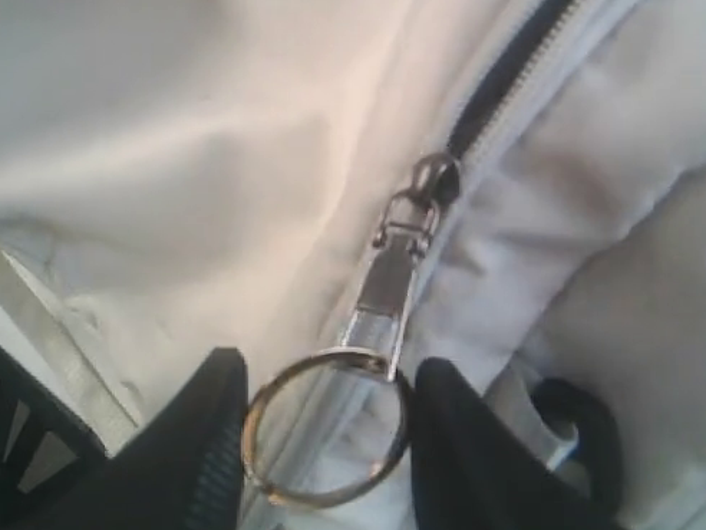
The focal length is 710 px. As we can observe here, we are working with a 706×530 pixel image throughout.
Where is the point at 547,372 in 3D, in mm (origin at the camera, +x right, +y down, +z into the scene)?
(41, 23, 154)

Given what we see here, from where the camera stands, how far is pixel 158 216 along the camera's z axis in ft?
0.81

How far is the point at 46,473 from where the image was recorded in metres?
0.62

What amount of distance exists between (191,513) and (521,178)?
95 mm

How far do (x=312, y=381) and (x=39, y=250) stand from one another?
0.20 m

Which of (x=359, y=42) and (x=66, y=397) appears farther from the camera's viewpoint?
(x=66, y=397)

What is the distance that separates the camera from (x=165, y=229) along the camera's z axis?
24.8cm

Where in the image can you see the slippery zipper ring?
(313, 501)

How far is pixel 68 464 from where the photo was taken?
24.71 inches

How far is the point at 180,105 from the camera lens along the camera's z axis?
0.25 meters

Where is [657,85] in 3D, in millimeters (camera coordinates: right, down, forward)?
(55, -32, 127)

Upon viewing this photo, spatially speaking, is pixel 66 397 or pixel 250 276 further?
pixel 66 397

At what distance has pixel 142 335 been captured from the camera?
0.834 ft

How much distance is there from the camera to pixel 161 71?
256mm

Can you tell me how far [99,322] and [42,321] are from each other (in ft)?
0.68

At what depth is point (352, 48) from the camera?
0.751 feet

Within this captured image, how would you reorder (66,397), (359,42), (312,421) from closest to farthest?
(312,421) → (359,42) → (66,397)
